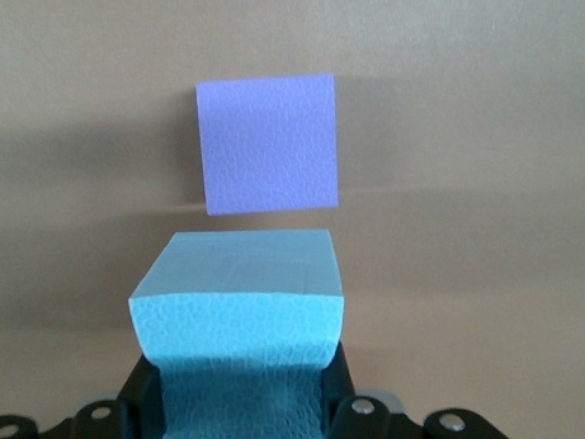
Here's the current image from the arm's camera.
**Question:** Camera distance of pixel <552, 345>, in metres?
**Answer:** It's about 0.323 meters away.

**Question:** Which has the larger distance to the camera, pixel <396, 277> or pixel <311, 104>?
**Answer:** Probably pixel <396, 277>.

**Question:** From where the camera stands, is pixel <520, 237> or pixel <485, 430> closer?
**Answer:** Pixel <485, 430> is closer.

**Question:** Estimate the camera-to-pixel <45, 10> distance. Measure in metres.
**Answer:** Approximately 0.241 meters.

